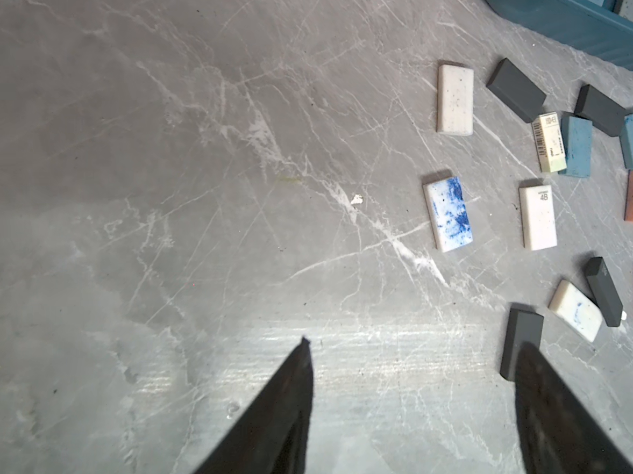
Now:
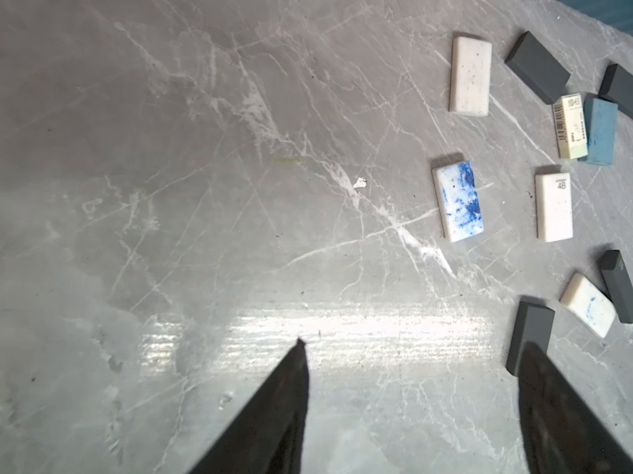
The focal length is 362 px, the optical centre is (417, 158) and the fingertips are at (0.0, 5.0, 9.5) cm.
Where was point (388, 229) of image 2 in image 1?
[384, 242]
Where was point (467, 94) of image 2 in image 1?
[453, 115]
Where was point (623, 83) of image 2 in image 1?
[595, 102]
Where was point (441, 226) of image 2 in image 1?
[433, 237]
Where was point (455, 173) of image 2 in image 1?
[444, 188]
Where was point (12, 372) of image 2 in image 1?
[36, 385]
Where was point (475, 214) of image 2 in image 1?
[464, 225]
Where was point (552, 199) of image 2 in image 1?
[536, 210]
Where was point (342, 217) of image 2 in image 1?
[341, 232]
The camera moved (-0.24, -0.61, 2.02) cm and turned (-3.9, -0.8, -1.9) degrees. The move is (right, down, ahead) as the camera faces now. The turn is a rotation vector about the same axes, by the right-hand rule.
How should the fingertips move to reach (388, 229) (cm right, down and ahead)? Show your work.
Match in image 1: (384, 242)
Lens distortion: small, but non-square pixels can throw off triangulation
Depth ~ 22.0 cm
Right of the camera ~ -1.8 cm
Down from the camera ~ 4.0 cm
From the fingertips = (right, down, depth) - fingertips = (-1.8, 4.0, 22.0) - (0.0, 5.0, 9.5) = (-1.8, -1.0, 12.5) cm
Would closing now pinch that exact spot? no
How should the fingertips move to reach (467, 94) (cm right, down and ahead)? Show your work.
Match in image 1: (453, 115)
Lens distortion: small
With the camera's turn undone = (453, 115) rotated by (3.9, 0.8, 1.9) degrees = (460, 91)
Shift in x = 460 - 467 = -7 px, too small to triangulate
Depth ~ 22.7 cm
Right of the camera ~ 3.1 cm
Down from the camera ~ -3.8 cm
From the fingertips = (right, down, depth) - fingertips = (3.1, -3.8, 22.7) - (0.0, 5.0, 9.5) = (3.1, -8.8, 13.2) cm
Would closing now pinch that exact spot? no
